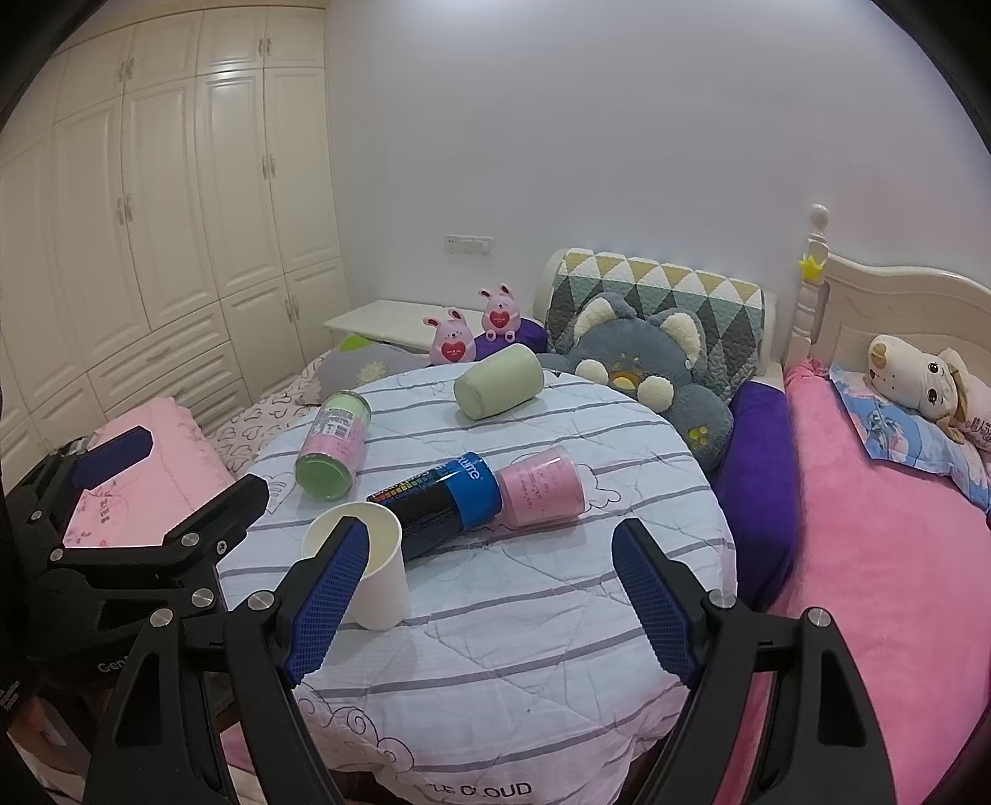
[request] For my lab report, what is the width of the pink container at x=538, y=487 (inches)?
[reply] About 2.7 in.
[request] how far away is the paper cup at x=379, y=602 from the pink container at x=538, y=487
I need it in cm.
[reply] About 15.7 cm.
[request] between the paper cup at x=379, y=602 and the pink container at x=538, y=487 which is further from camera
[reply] The pink container.
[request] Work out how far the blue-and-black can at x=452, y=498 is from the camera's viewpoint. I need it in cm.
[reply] About 30.7 cm.
